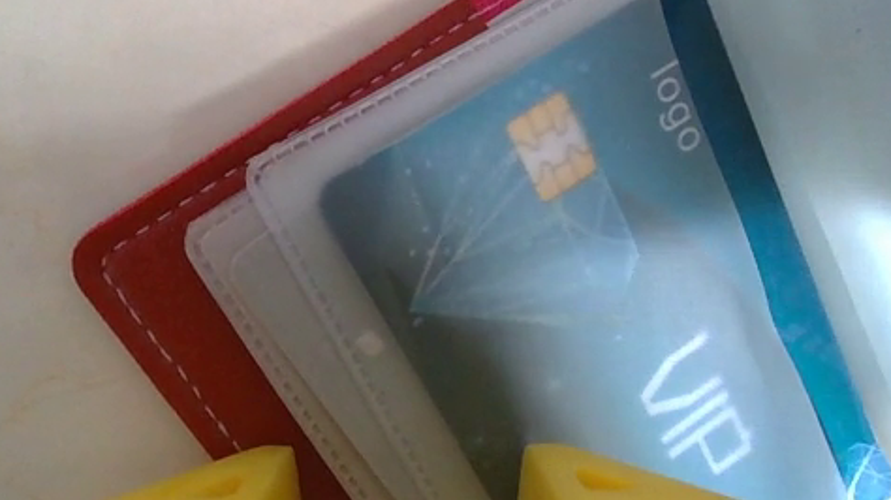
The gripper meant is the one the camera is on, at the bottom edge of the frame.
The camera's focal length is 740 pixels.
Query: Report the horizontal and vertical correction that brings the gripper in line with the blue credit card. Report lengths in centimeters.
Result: 2.0 right, 2.7 up
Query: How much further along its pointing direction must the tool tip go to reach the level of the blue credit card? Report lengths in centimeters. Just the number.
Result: 1.2
